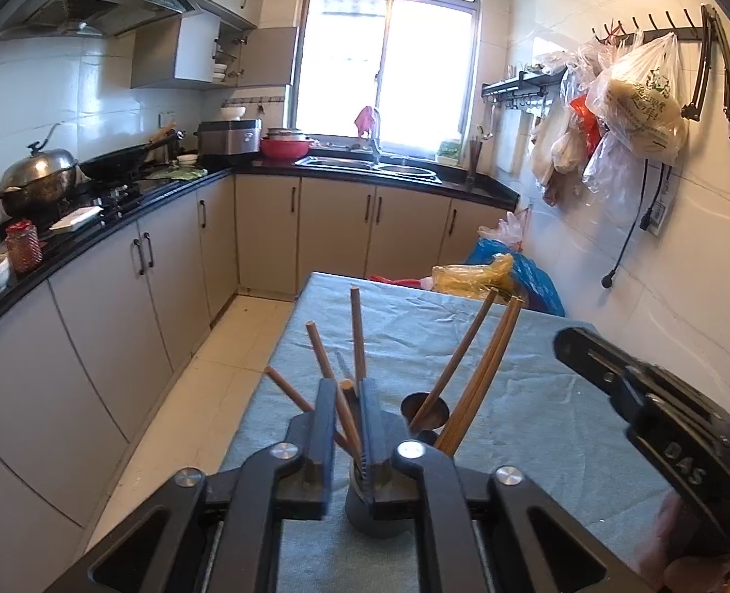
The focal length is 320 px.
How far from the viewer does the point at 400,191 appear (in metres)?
1.447

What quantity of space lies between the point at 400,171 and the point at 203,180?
1044mm

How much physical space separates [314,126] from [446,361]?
1962 millimetres

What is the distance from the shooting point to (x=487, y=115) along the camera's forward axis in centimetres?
160.3

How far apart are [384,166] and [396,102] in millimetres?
505

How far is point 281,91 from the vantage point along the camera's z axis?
1.671 m

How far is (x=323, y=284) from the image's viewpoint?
0.623 metres

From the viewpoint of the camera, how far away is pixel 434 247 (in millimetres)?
1578

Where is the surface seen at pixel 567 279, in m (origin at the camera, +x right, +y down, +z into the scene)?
(0.708, -0.063, 0.945)

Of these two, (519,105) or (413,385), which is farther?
(519,105)

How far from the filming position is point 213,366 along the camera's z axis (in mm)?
1307

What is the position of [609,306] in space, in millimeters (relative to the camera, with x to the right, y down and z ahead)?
(697, 21, 703)

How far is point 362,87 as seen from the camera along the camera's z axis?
1756 millimetres

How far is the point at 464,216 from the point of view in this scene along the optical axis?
1.477 meters

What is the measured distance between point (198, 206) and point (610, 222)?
150.6 centimetres

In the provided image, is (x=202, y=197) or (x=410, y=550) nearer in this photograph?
(x=410, y=550)

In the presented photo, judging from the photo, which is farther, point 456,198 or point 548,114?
point 456,198

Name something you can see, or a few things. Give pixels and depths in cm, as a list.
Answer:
- dark grey utensil cup [375,526]: 22.2 cm
- blue bag [532,275]: 97.9 cm
- blue-cloth table [532,425]: 38.2 cm
